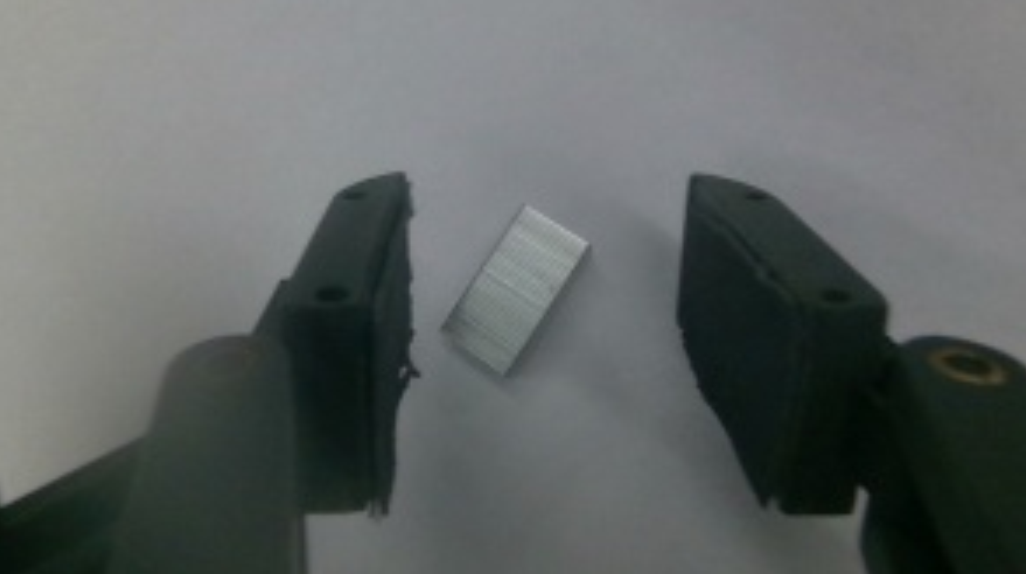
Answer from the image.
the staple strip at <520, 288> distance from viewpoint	12.3 cm
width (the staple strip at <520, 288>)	1.3 cm
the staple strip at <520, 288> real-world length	2.6 cm
